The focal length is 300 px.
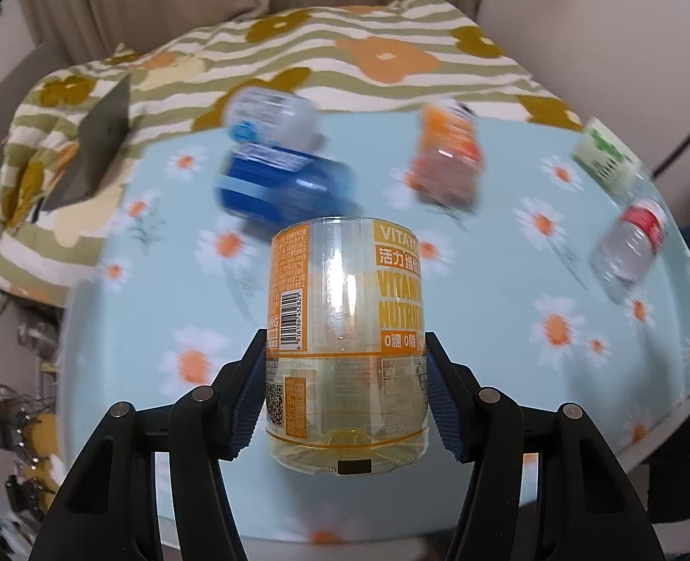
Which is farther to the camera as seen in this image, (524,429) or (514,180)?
(514,180)

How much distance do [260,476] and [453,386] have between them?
0.162 meters

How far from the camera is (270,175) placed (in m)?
0.187

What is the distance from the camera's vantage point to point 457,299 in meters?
0.215

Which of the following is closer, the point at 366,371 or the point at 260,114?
the point at 366,371

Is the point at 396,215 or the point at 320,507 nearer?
the point at 320,507

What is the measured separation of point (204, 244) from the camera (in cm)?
23.7

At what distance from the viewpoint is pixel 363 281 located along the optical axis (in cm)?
8.9

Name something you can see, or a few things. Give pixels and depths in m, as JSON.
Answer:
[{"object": "yellow-orange label", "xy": [399, 299], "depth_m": 0.091}, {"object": "daisy-print table", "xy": [520, 352], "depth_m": 0.196}]

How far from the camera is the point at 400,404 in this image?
0.274 ft

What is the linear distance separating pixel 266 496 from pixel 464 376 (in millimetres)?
167

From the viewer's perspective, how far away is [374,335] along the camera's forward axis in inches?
3.34

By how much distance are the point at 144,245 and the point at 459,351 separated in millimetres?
288

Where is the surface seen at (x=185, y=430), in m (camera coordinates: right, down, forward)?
(-0.040, 0.038, 0.060)

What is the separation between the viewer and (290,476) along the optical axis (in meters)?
0.168

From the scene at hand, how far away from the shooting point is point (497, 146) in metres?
0.279

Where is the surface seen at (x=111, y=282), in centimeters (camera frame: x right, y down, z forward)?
(-22.2, 0.6, 22.3)

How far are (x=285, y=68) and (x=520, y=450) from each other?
831 mm
